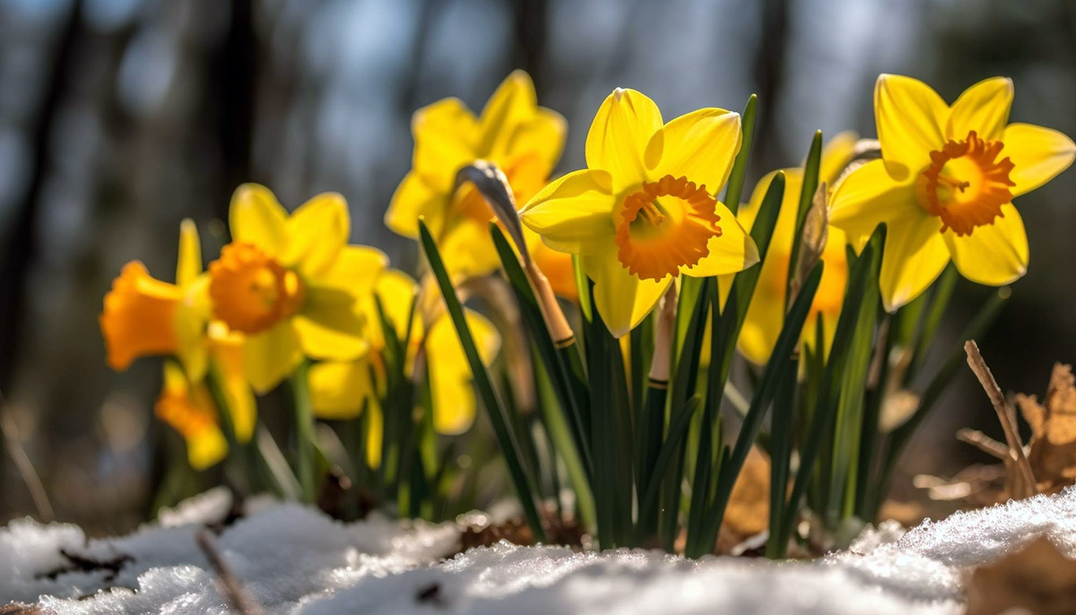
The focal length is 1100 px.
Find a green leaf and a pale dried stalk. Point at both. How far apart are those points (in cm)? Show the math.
Green leaf: pixel (486, 387), depth: about 40.2 cm
Pale dried stalk: pixel (1005, 421), depth: about 37.0 cm
Difference across the image: about 17.7 cm
Depth difference = 40.2 - 37.0 = 3.2 cm
Total distance = sqrt(difference across the image^2 + depth difference^2) = sqrt(17.7^2 + 3.2^2) = 18.0 cm
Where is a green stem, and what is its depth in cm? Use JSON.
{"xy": [305, 433], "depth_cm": 50.2}
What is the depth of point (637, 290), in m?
0.366
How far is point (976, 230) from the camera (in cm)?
39.6
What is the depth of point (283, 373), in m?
0.493
